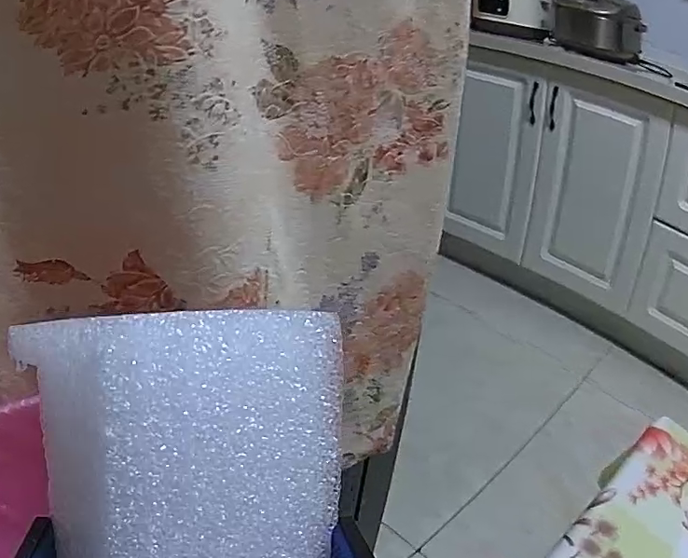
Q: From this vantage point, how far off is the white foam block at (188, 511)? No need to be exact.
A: Roughly 85 millimetres
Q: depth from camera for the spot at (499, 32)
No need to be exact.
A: Roughly 1712 millimetres
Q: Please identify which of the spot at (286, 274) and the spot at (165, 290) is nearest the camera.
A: The spot at (165, 290)
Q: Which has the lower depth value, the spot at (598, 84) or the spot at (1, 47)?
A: The spot at (1, 47)
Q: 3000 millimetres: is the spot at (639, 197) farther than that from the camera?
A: Nope
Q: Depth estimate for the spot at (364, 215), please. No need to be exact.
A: Roughly 482 millimetres
